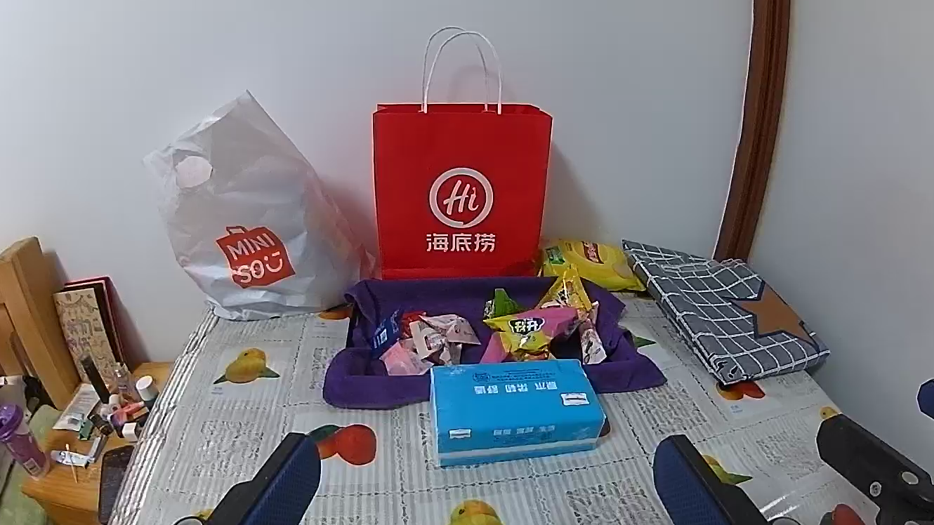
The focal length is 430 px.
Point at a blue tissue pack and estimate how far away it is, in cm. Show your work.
Pixel: (512, 410)
Opposite edges: (432, 417), (600, 403)
Span in pixels = √((600 − 432)² + (417 − 403)²) = 169 px
Physical span ≈ 15.5 cm
Depth = focal length × physical span ÷ span in pixels = 430 × 15.5 ÷ 169 = 39.4 cm
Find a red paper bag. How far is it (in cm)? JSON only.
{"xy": [462, 188], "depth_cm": 54.8}
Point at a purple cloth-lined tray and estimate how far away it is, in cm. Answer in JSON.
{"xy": [360, 385], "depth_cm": 42.9}
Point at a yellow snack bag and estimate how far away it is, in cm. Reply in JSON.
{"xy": [589, 262], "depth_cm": 67.8}
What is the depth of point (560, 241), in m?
0.703
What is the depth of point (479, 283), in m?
0.618
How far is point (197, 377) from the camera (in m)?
0.451
